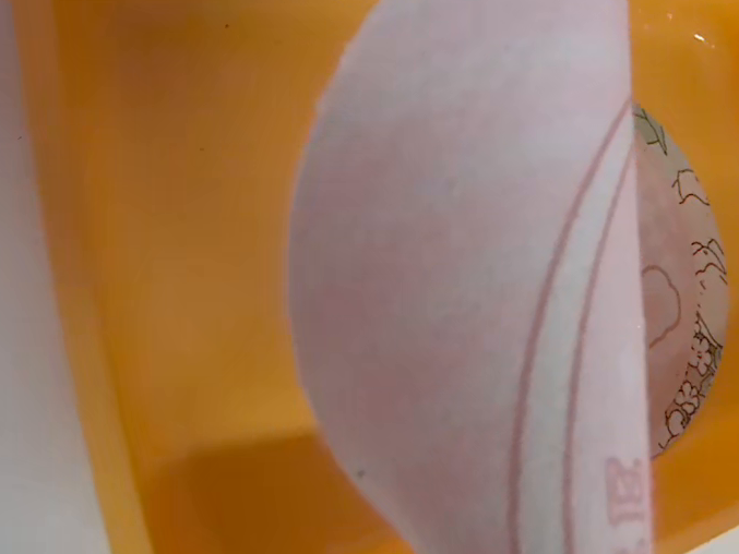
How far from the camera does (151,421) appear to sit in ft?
0.850

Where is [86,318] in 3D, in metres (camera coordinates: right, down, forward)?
(-0.061, 0.010, 0.200)

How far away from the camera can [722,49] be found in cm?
38.7

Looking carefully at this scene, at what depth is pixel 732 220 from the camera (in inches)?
14.65

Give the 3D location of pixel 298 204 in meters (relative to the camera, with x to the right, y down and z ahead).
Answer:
(-0.007, -0.007, 0.088)

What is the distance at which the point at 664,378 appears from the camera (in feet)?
1.071

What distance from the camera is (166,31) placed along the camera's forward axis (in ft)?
0.956

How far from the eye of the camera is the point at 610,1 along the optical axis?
0.080 meters

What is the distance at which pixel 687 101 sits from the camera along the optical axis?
377 mm

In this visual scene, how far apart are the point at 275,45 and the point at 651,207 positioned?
0.595ft

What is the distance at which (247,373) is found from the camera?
0.895 feet

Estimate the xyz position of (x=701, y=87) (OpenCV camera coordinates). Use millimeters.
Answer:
(184, -102, 384)

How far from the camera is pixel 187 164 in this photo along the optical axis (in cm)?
28.3
